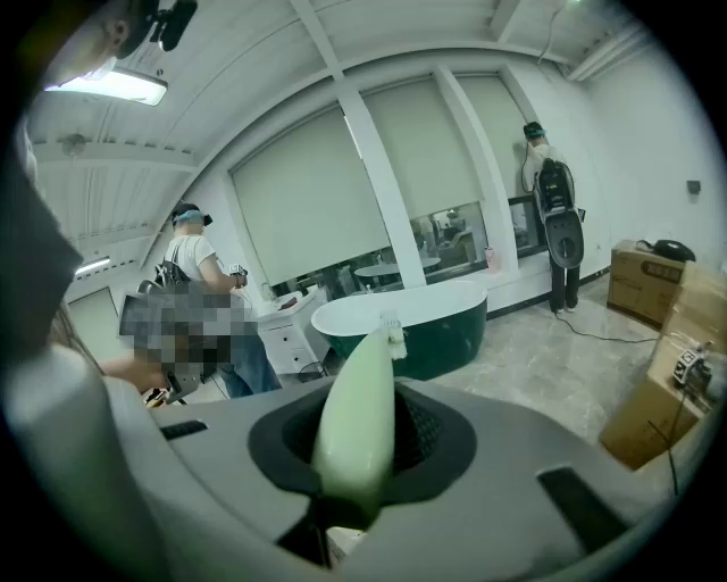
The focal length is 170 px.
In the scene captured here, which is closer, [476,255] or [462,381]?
[462,381]

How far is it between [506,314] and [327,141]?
2.481 metres

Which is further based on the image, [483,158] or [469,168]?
[469,168]

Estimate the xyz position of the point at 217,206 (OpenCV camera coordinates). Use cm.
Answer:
(-177.9, -100.4, 156.5)

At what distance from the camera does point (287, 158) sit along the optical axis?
1468 mm

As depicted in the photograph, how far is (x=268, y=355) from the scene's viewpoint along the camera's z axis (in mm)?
1480

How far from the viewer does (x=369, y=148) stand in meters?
1.226

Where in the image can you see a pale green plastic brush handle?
[358,415]

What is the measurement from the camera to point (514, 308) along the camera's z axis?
55.20 inches

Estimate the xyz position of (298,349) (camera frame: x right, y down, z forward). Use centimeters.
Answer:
(-57.6, 51.8, 137.6)

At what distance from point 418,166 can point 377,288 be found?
1410 mm

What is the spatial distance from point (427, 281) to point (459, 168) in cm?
115.7

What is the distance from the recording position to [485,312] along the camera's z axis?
0.985m

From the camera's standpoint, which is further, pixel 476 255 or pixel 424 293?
pixel 476 255

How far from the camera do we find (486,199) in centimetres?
129.8

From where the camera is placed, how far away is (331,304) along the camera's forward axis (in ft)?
4.881

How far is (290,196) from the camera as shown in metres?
1.595

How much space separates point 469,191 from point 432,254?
730 millimetres
